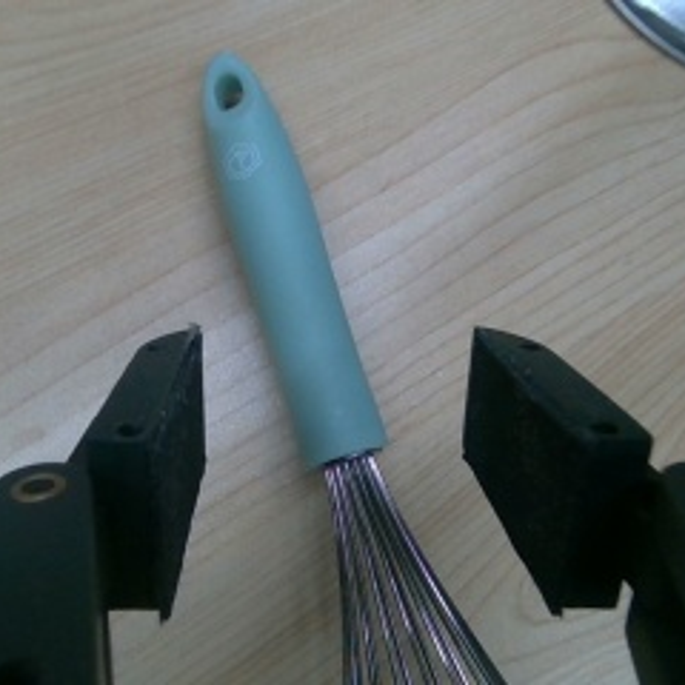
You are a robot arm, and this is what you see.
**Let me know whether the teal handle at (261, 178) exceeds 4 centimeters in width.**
No

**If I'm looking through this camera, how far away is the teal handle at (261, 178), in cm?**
Looks like 16.5 centimeters.

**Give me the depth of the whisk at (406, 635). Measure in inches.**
Roughly 5.6 inches.

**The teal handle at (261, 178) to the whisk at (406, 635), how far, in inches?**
Around 4.7 inches, point to point.

